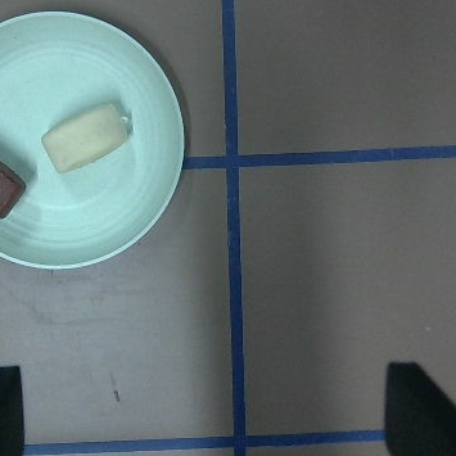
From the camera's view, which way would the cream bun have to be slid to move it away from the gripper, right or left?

left

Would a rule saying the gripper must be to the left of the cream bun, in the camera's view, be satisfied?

no

